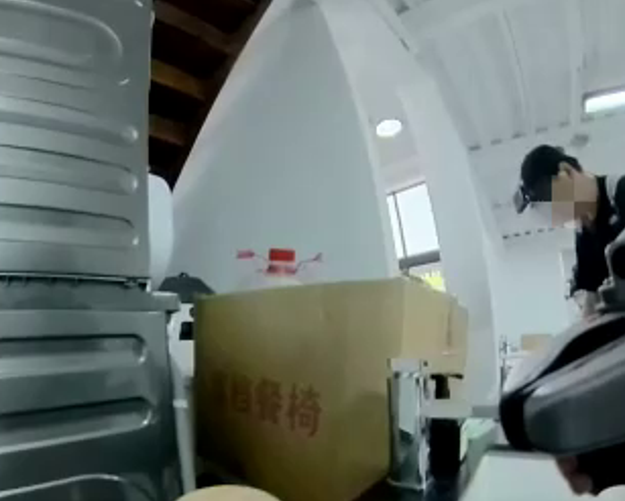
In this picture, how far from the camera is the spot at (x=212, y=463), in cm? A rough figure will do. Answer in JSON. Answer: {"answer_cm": 61}
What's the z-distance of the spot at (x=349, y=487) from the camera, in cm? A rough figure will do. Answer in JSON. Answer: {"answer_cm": 41}
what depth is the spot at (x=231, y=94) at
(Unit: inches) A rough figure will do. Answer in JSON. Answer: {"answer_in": 67}
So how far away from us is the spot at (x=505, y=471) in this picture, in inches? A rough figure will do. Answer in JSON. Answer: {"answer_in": 14}
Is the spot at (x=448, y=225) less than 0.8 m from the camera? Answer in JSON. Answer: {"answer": false}
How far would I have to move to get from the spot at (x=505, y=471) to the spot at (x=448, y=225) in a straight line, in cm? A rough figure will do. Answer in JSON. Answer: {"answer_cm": 156}
